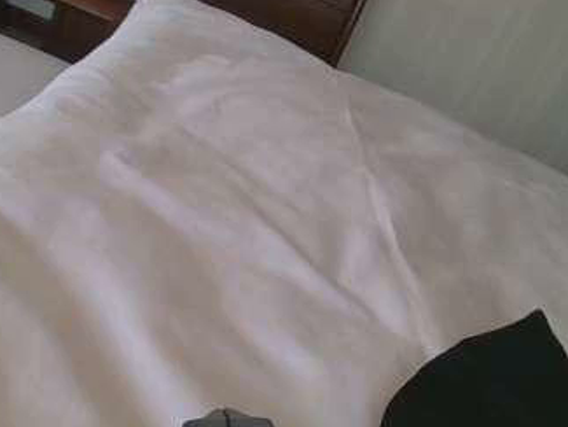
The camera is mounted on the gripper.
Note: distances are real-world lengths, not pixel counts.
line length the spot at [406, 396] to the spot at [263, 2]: 102 inches
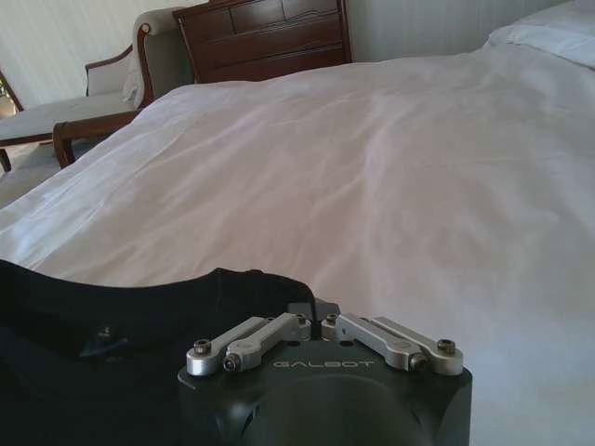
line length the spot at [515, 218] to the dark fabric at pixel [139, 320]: 13 inches
